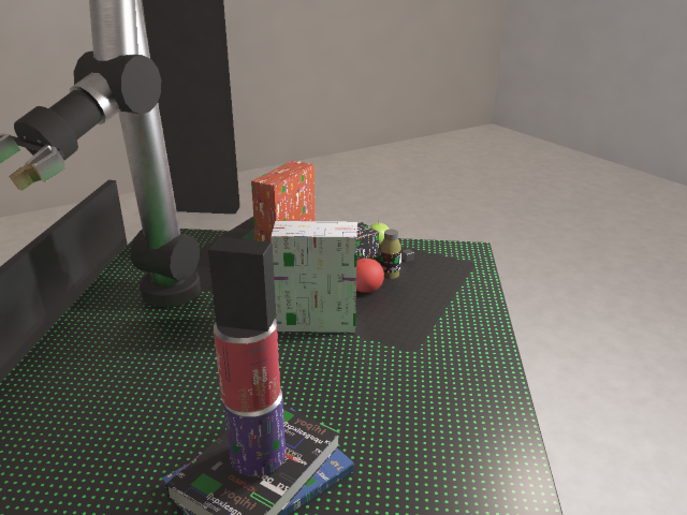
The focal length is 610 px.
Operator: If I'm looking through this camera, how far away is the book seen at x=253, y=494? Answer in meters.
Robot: 0.768
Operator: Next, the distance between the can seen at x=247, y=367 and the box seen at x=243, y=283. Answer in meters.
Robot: 0.102
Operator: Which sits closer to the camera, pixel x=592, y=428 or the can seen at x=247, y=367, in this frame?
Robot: can seen at x=247, y=367
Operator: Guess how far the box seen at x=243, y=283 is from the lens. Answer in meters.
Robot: 0.675
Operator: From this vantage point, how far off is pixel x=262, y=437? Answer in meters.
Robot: 0.759
